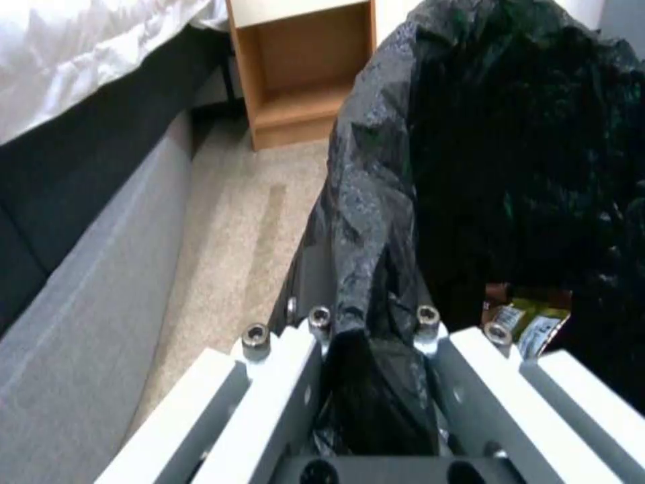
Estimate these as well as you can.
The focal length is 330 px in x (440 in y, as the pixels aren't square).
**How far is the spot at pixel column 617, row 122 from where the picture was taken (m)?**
0.165

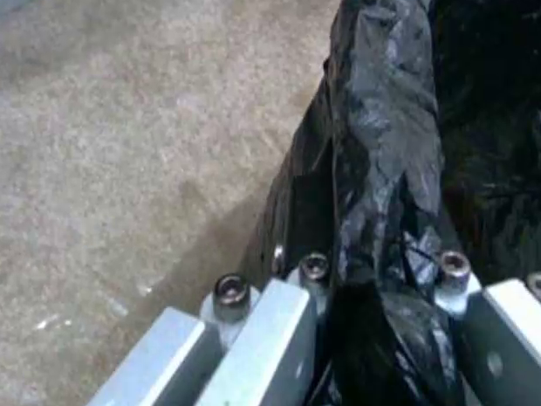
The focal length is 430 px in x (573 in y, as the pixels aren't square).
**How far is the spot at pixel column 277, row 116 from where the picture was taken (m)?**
0.471

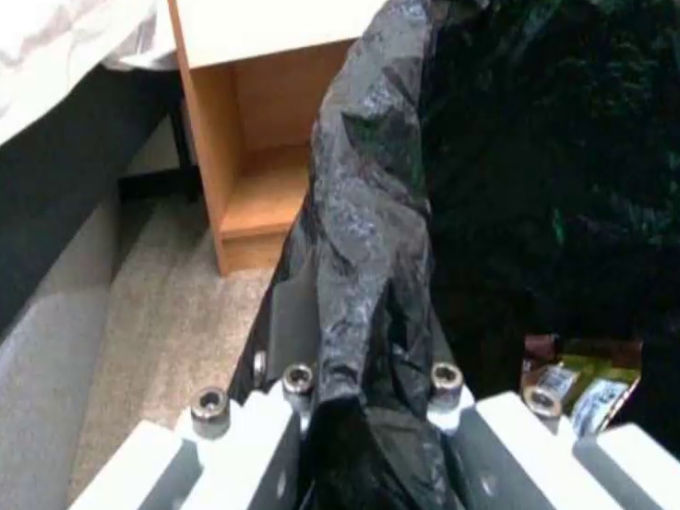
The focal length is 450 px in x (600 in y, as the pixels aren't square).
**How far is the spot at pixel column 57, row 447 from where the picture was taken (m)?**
0.473

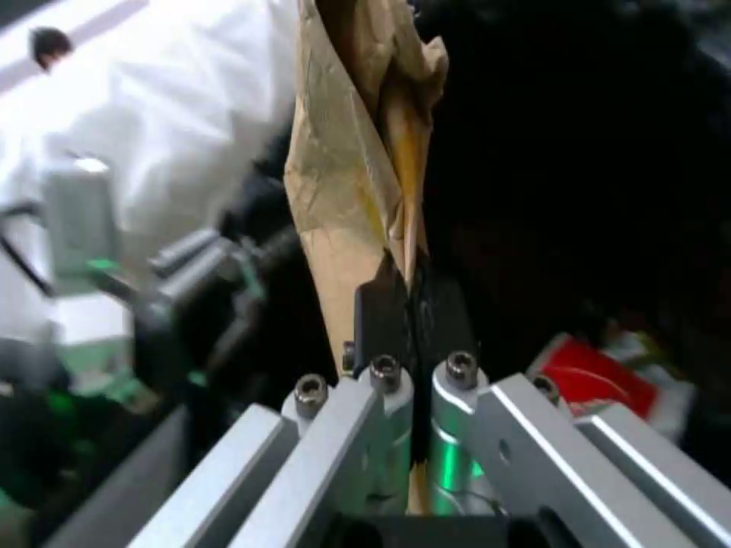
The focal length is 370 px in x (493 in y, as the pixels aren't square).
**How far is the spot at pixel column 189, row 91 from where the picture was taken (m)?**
0.472

